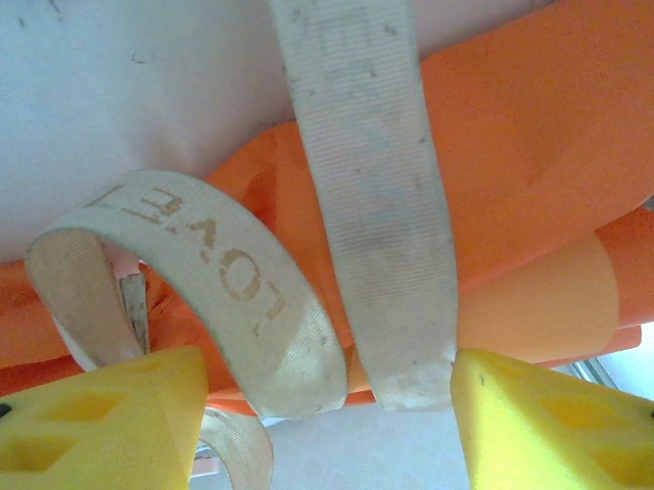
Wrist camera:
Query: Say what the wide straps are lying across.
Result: The straps are lying across a bundle of orange material.
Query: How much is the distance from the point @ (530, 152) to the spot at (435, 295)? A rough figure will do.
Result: 37 mm.
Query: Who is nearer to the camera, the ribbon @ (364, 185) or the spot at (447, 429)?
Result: The ribbon @ (364, 185).
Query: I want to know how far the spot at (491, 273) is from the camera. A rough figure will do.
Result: 89 mm.
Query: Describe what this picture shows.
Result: A close-up shows pale, worn fabric straps, one with faded lettering, over folded orange material, with two yellow gripper fingers at the bottom corners.
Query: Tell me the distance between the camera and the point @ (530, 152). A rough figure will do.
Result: 84 mm.
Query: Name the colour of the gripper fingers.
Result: Bright yellow
